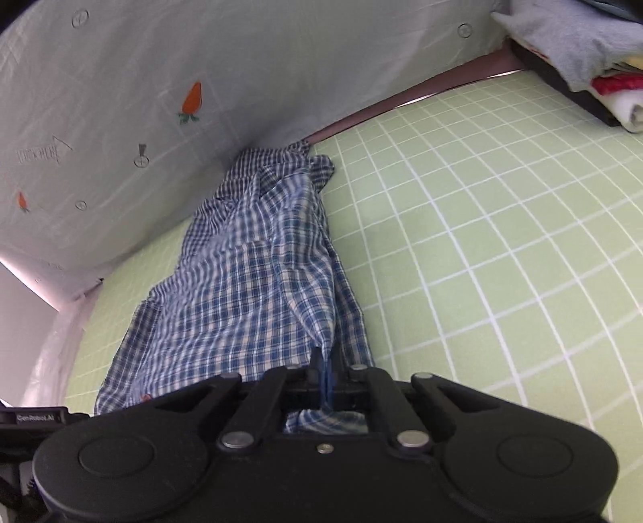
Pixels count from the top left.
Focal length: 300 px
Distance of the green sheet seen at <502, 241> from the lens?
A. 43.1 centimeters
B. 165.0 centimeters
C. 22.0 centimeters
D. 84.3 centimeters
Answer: C.
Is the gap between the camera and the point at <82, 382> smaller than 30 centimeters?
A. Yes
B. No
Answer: B.
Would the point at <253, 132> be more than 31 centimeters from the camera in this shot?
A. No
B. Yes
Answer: B.
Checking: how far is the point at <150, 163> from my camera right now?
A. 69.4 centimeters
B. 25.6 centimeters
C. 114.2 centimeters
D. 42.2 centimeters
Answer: D.
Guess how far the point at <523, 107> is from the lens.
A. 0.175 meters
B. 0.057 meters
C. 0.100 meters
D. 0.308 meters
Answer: D.
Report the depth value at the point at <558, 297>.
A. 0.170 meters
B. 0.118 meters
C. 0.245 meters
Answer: A.
